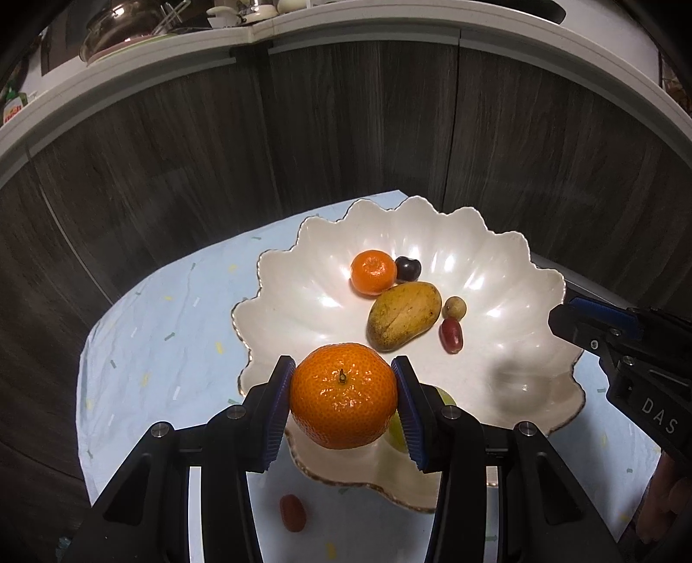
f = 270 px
If a cord tied at the lens exactly reached the tan longan, would it be too short for the large orange mandarin seen at 344,401?
no
Does moving the loose red grape seen at 293,512 leftward, as the camera sees it, eat into the gap between it and the tan longan?
no
In this frame rotated by 180 degrees, is the large orange mandarin seen at 344,401 to the right or left of the tan longan?
right
If you flipped this picture across its vertical axis, on which side of the yellow-brown mango would the loose red grape seen at 293,512 be: right or left?
right
